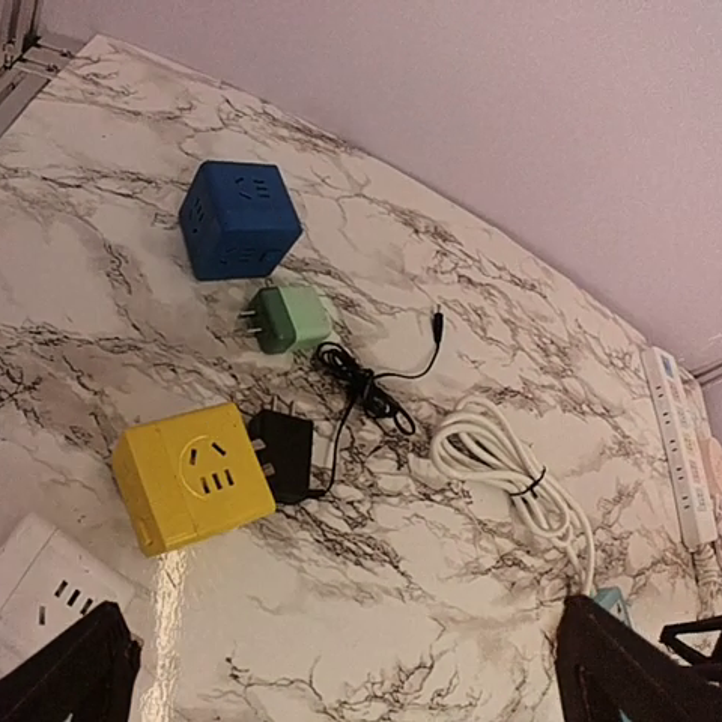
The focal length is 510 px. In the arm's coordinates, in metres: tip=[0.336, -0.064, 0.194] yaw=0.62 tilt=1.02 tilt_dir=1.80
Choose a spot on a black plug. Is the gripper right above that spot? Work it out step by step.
Black plug: pixel (280, 436)
Going straight down, the gripper lands at: (158, 615)
Gap right in the picture ~ 0.058 m
Gap up in the picture ~ 0.106 m
Picture right, in the arm's axes = (cos(yaw), sin(yaw)) = (cos(0.62), sin(0.62)) = (0.814, 0.581)
Picture up, in the arm's axes = (-sin(yaw), cos(yaw)) = (-0.581, 0.814)
Move = gap right * picture right + gap up * picture up = 0.058 * (0.814, 0.581) + 0.106 * (-0.581, 0.814) = (-0.014, 0.120) m
Goal = tip + move = (0.336, -0.064) + (-0.014, 0.120) = (0.322, 0.056) m
Length of the move = sqrt((-0.014)**2 + 0.120**2) = 0.121 m
Lined up (within 0.02 m)? 0.121 >= 0.02, so no
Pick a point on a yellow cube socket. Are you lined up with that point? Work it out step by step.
Yellow cube socket: pixel (190, 477)
Going straight down, the gripper lands at: (158, 615)
Gap right in the picture ~ -0.002 m
Gap up in the picture ~ 0.065 m
Picture right, in the arm's axes = (cos(yaw), sin(yaw)) = (cos(0.62), sin(0.62)) = (0.814, 0.581)
Picture up, in the arm's axes = (-sin(yaw), cos(yaw)) = (-0.581, 0.814)
Move = gap right * picture right + gap up * picture up = -0.002 * (0.814, 0.581) + 0.065 * (-0.581, 0.814) = (-0.039, 0.052) m
Goal = tip + move = (0.336, -0.064) + (-0.039, 0.052) = (0.297, -0.012) m
Length of the move = sqrt((-0.039)**2 + 0.052**2) = 0.065 m
Lined up (within 0.02 m)? 0.065 >= 0.02, so no
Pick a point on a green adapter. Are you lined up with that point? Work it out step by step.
Green adapter: pixel (288, 316)
Going straight down, the gripper lands at: (158, 615)
Gap right in the picture ~ 0.059 m
Gap up in the picture ~ 0.189 m
Picture right, in the arm's axes = (cos(yaw), sin(yaw)) = (cos(0.62), sin(0.62)) = (0.814, 0.581)
Picture up, in the arm's axes = (-sin(yaw), cos(yaw)) = (-0.581, 0.814)
Move = gap right * picture right + gap up * picture up = 0.059 * (0.814, 0.581) + 0.189 * (-0.581, 0.814) = (-0.062, 0.188) m
Goal = tip + move = (0.336, -0.064) + (-0.062, 0.188) = (0.274, 0.124) m
Length of the move = sqrt((-0.062)**2 + 0.188**2) = 0.198 m
Lined up (within 0.02 m)? 0.198 >= 0.02, so no
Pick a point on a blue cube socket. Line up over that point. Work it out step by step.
Blue cube socket: pixel (241, 226)
Going straight down, the gripper lands at: (158, 615)
Gap right in the picture ~ 0.010 m
Gap up in the picture ~ 0.222 m
Picture right, in the arm's axes = (cos(yaw), sin(yaw)) = (cos(0.62), sin(0.62)) = (0.814, 0.581)
Picture up, in the arm's axes = (-sin(yaw), cos(yaw)) = (-0.581, 0.814)
Move = gap right * picture right + gap up * picture up = 0.010 * (0.814, 0.581) + 0.222 * (-0.581, 0.814) = (-0.121, 0.187) m
Goal = tip + move = (0.336, -0.064) + (-0.121, 0.187) = (0.215, 0.123) m
Length of the move = sqrt((-0.121)**2 + 0.187**2) = 0.223 m
Lined up to begin with (within 0.02 m)? 0.223 >= 0.02, so no
